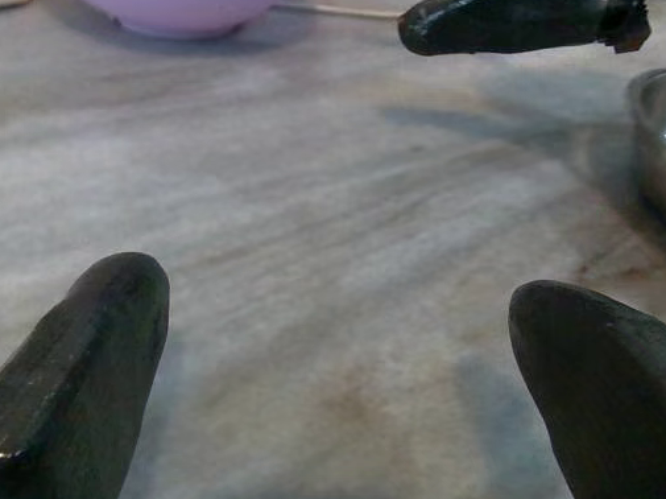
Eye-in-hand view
In this picture, how far from the camera is pixel (278, 494)?
=> 9.9 cm
Compute the depth of pixel (284, 288) in camera coordinates.
=> 13.9 cm
Camera-to-pixel (89, 205) range?
=> 14.9 cm
Assess if pixel (143, 387) is at a larger distance from the camera than pixel (0, 145).
=> no
closest to cam between pixel (315, 449) and pixel (558, 431)?
=> pixel (558, 431)
Please give distance of pixel (558, 431) from pixel (0, 145).
=> 17.2 cm
Measure pixel (315, 449) to pixel (89, 205), straight line.
=> 9.5 cm
